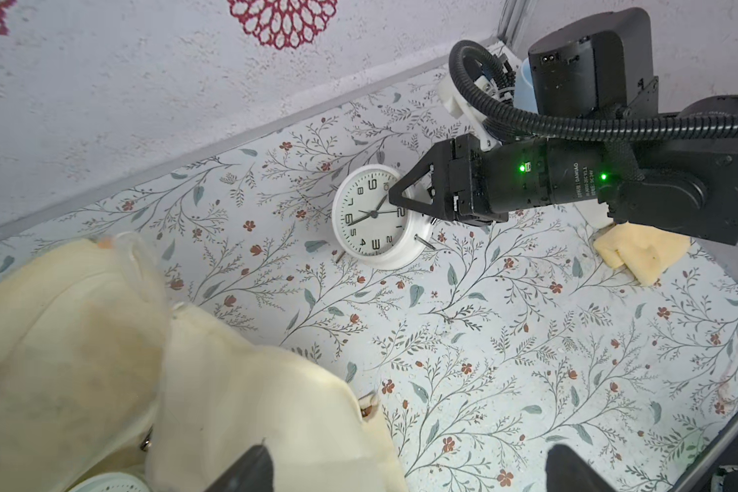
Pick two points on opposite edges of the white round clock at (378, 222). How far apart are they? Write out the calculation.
Real size ≈ 11.6 cm
Opposite edges: (347, 176), (406, 264)
Size in pixels = √((406 − 347)² + (264 − 176)²) = 106 px
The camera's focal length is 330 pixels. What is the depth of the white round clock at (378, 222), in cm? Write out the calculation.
Distance from the camera = focal length × real size ÷ size in pixels = 330 × 11.6 ÷ 106 = 36.1 cm
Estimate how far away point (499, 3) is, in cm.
66.2
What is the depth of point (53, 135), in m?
0.41
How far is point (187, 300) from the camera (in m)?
0.42
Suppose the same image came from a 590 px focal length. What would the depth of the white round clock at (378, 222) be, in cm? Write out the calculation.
Distance from the camera = focal length × real size ÷ size in pixels = 590 × 11.6 ÷ 106 = 64.6 cm
